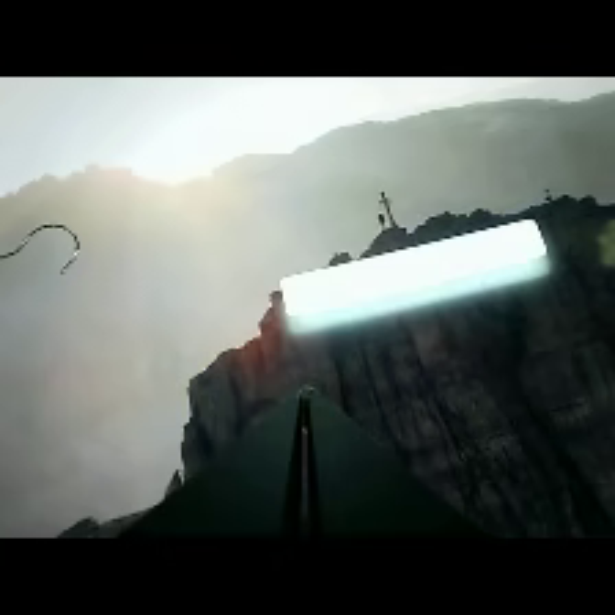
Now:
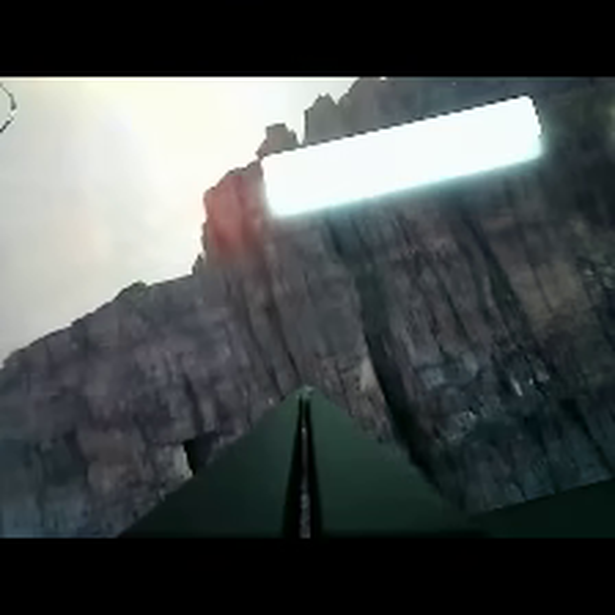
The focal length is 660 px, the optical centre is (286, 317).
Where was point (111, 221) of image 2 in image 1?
[154, 347]
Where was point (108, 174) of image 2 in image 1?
[152, 306]
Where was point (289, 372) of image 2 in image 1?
hidden
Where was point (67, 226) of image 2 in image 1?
[115, 352]
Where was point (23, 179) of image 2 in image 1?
[78, 312]
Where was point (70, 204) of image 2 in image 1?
[118, 333]
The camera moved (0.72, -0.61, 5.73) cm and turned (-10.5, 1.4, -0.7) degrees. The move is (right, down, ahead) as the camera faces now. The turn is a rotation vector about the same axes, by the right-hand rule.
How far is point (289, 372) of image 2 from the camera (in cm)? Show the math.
Same point in image 1: hidden, so can't triangulate
Depth by eye: about 46.6 cm
